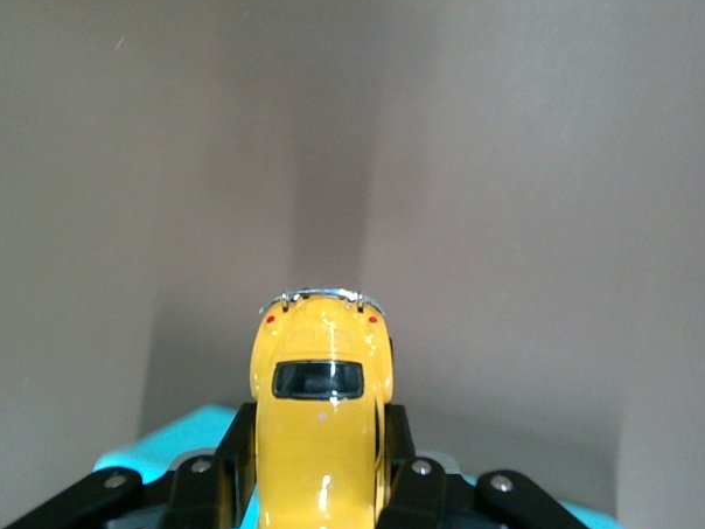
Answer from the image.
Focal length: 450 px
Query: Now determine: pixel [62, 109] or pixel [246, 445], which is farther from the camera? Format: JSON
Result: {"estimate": "pixel [62, 109]"}
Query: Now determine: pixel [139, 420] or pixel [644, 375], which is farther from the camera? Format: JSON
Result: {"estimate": "pixel [139, 420]"}
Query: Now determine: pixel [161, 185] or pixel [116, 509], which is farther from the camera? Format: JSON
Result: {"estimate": "pixel [161, 185]"}
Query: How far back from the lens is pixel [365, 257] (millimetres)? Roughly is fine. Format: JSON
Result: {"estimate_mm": 310}
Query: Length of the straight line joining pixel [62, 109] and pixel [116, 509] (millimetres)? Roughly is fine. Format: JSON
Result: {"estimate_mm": 337}
